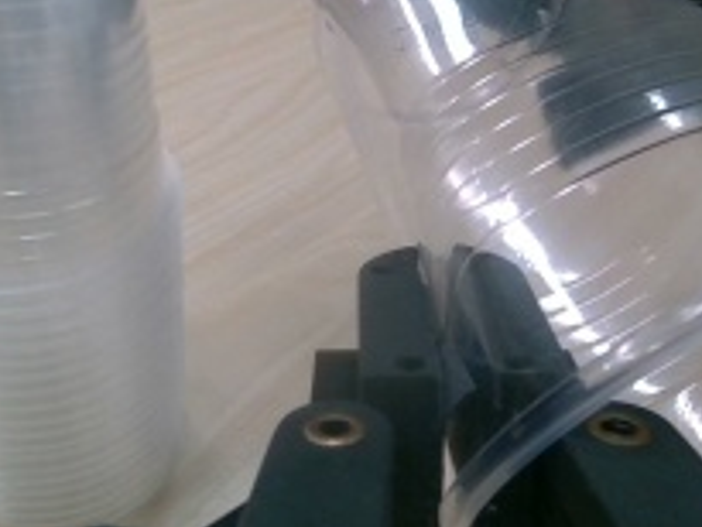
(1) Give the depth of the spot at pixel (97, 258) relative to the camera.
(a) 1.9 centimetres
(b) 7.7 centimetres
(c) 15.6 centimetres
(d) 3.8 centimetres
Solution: c
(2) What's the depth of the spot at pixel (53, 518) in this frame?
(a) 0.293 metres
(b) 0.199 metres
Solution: b
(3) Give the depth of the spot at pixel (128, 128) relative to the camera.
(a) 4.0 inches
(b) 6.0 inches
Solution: b
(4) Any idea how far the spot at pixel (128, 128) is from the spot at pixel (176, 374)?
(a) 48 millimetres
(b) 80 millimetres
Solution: b
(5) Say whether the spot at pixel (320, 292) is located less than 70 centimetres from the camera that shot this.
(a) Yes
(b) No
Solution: a
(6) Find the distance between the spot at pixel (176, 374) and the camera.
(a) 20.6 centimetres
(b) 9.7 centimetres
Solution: a
